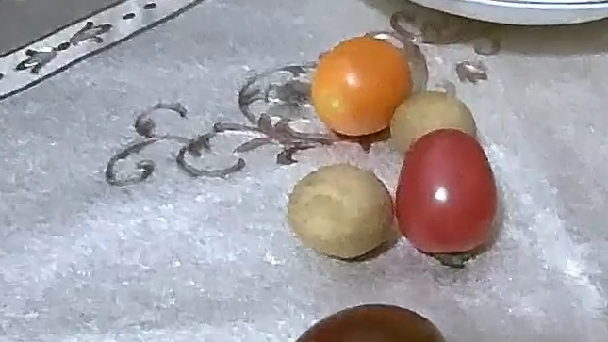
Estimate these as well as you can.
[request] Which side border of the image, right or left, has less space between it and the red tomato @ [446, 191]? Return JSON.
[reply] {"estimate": "right"}
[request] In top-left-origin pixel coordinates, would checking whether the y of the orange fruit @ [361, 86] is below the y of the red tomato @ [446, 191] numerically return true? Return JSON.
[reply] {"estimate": "yes"}
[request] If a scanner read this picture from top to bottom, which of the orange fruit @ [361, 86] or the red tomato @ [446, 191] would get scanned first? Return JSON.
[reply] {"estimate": "the orange fruit"}
